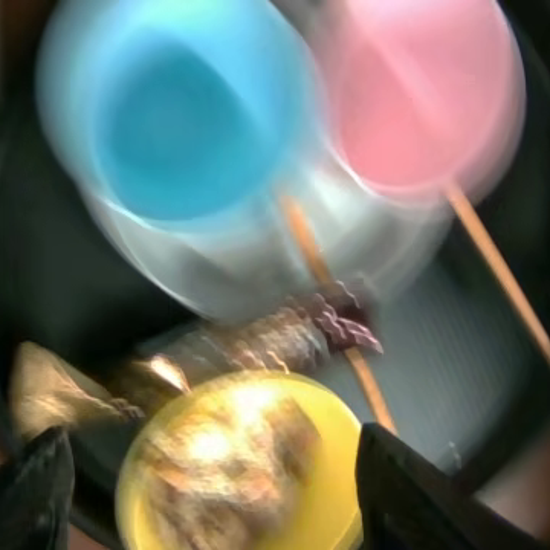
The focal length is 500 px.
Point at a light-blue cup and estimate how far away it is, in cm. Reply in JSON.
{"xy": [177, 93], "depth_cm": 22.9}
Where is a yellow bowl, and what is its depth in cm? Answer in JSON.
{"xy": [324, 527], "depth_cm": 26.2}
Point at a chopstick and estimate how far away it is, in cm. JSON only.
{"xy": [300, 228], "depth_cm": 25.8}
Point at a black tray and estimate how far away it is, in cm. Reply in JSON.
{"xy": [45, 287], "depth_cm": 23.6}
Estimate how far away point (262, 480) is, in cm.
25.8
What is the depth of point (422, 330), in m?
0.29
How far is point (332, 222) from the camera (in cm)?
26.2
